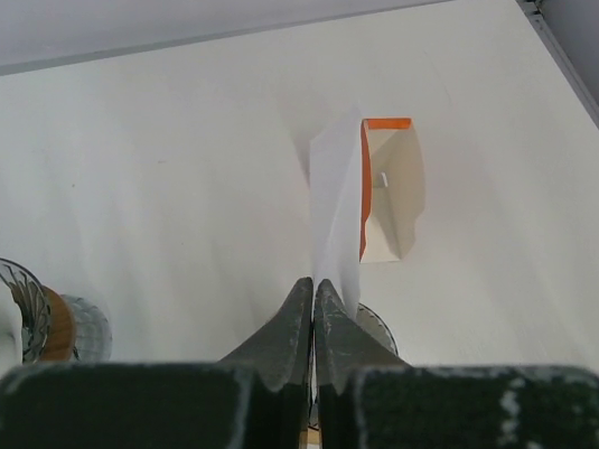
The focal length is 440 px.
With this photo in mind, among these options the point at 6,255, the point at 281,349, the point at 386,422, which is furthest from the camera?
the point at 6,255

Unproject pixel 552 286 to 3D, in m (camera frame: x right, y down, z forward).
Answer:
(0.336, 0.082, 0.561)

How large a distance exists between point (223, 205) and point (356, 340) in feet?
1.547

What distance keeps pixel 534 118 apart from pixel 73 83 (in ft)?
2.183

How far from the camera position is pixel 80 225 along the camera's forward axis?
518mm

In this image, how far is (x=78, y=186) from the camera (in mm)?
537

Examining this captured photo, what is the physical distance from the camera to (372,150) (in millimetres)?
509

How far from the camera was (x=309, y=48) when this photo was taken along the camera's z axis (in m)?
0.659

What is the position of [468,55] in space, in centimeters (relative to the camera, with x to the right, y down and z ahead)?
(27.2, -27.2, 69.6)

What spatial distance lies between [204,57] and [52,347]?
0.435 meters

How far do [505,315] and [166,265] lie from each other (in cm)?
42.1

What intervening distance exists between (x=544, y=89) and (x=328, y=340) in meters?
0.753

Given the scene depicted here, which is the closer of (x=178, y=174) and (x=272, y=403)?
(x=272, y=403)

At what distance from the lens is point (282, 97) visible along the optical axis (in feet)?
2.034

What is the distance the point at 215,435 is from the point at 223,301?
1.589 feet

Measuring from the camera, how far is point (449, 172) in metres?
0.608

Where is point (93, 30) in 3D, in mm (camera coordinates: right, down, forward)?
(-269, -253, 588)

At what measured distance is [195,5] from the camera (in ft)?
1.969

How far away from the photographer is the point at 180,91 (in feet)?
1.983

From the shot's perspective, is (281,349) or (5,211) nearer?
(281,349)

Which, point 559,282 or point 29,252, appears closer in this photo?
point 29,252

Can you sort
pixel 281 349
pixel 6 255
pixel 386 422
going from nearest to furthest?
pixel 386 422, pixel 281 349, pixel 6 255

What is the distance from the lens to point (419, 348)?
1.673 ft
